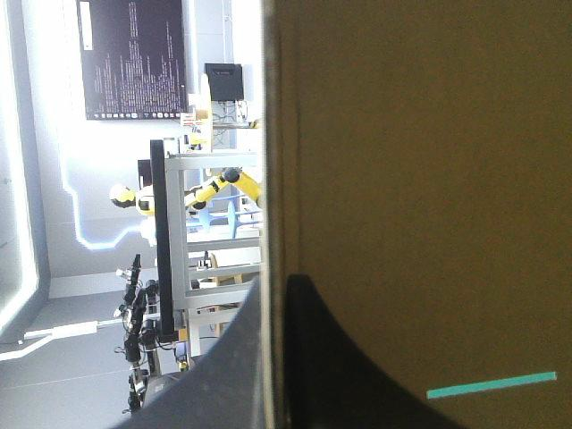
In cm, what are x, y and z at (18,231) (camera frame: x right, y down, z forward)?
(-252.0, 36.8, 426.4)

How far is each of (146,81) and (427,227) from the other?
4.71m

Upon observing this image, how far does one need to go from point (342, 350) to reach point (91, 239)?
196.86 inches

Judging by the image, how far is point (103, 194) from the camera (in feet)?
15.07

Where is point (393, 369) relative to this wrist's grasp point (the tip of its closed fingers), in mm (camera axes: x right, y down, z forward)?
(36, 28, 30)

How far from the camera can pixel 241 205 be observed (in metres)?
3.60

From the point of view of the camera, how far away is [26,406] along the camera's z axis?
313.8cm

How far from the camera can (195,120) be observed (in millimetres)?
3479

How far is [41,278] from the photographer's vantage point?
14.750ft

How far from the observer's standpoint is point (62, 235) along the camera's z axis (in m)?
4.59

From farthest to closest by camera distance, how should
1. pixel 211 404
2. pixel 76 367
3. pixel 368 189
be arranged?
pixel 76 367 → pixel 368 189 → pixel 211 404

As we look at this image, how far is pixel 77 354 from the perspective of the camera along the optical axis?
3.64m

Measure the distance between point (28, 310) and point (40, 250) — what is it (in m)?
0.58

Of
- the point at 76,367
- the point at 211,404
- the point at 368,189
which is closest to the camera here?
the point at 211,404

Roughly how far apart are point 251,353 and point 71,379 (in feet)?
12.82

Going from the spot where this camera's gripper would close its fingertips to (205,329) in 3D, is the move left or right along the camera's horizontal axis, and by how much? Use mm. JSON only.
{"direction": "left", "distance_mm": 277}

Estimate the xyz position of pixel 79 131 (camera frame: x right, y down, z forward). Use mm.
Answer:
(-2044, -612, 4480)

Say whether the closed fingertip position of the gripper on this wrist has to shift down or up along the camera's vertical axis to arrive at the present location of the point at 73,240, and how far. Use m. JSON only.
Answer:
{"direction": "down", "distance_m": 0.470}

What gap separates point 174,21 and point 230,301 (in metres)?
3.74

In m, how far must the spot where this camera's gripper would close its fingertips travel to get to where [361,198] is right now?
0.04

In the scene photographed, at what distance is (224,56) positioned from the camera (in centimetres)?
457.9

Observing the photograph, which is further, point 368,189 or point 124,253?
point 124,253

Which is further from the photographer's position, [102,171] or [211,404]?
[102,171]

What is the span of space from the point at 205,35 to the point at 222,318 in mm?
3710

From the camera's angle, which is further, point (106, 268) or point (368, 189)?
point (106, 268)

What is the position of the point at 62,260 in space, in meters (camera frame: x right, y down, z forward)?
(-2.283, 0.706, 4.625)

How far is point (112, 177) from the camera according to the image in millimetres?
4584
